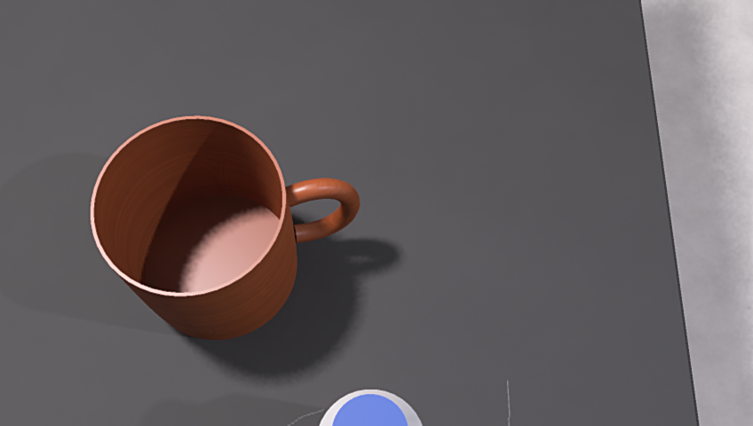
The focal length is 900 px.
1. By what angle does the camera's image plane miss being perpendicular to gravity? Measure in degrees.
22
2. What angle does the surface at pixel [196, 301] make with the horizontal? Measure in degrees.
90
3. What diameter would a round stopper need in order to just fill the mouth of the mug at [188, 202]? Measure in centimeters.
8.6
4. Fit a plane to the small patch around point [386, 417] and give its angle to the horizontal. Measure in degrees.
0
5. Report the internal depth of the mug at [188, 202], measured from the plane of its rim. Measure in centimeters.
8.7
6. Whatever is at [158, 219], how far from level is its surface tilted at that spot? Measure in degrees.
86
